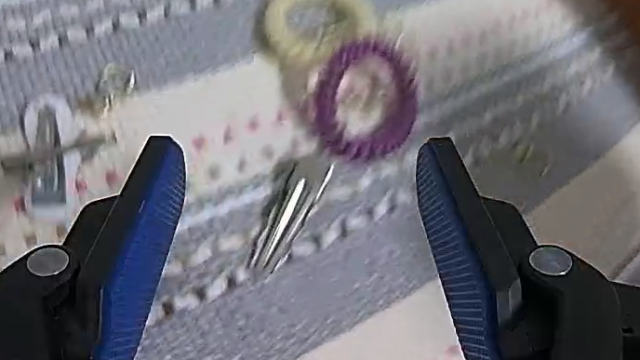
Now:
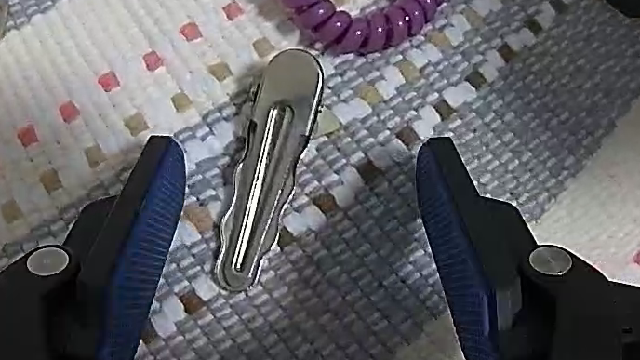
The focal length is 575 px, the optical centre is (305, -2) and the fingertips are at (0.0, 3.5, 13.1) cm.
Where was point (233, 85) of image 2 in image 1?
[276, 163]
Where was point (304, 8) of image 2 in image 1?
[324, 126]
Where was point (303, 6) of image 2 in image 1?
[323, 125]
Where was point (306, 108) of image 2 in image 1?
[317, 185]
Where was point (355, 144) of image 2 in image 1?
[339, 213]
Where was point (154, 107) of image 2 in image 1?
[225, 165]
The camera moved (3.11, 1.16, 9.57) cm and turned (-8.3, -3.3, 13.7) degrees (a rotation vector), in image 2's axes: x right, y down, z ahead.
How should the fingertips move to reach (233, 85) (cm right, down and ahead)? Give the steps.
In image 1: (276, 163)
Lens distortion: small
With the camera's turn undone = (276, 163) rotated by (8.3, 3.3, -13.7) degrees = (338, 75)
Shift in x = 338 - 233 = 105 px
Pixels from centre = 338 - 305 = 33 px
Depth = (focal length · move right - pixels from centre · move ahead) / shift = (575 · 3.11 - 33 · 9.57) / 105 = (1788.25 - 315.81) / 105 = 1472.44 / 105 = 14.0 cm
Right of the camera = (x - centre x) · depth / focal length = (233 - 305) · 14.0 / 575 = -1.8 cm
Down from the camera = (y - centre y) · depth / focal length = (85 - (-2)) · 14.0 / 575 = 2.1 cm
From the fingertips = (right, down, depth) - fingertips = (-1.8, 2.1, 14.0) - (0.0, 3.5, 13.1) = (-1.8, -1.4, 0.9) cm
If I closed now, would that point be between the fingertips? maybe
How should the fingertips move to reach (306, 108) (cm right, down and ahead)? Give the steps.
In image 1: (317, 185)
Lens distortion: small
With the camera's turn undone = (317, 185) rotated by (8.3, 3.3, -13.7) degrees = (382, 86)
Shift in x = 382 - 306 = 76 px
Pixels from centre = 382 - 305 = 77 px
Depth = (focal length · move right - pixels from centre · move ahead) / shift = (575 · 3.11 - 77 · 9.57) / 76 = (1788.25 - 736.89) / 76 = 1051.36 / 76 = 13.8 cm
Right of the camera = (x - centre x) · depth / focal length = (306 - 305) · 13.8 / 575 = 0.0 cm
Down from the camera = (y - centre y) · depth / focal length = (108 - (-2)) · 13.8 / 575 = 2.6 cm
From the fingertips = (right, down, depth) - fingertips = (0.0, 2.6, 13.8) - (0.0, 3.5, 13.1) = (0.0, -0.9, 0.7) cm
If I closed now, would that point be between the fingertips? maybe
